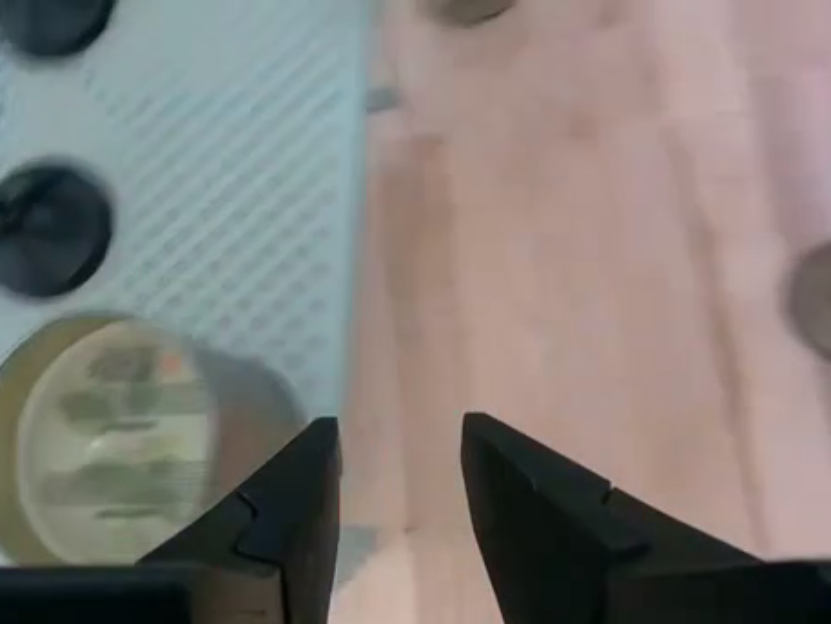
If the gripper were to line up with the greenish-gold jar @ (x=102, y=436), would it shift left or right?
Left.

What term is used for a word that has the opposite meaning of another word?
Such a word is called an antonym.

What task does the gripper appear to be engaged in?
Possibly handling tabletop objects

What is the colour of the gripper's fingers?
Black

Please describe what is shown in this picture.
A blurry view from above shows an open two-fingered gripper over a wooden surface, with a round container and a pale, textured panel bearing dark round objects on the left.

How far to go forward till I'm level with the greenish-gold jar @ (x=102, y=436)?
~4.4cm.

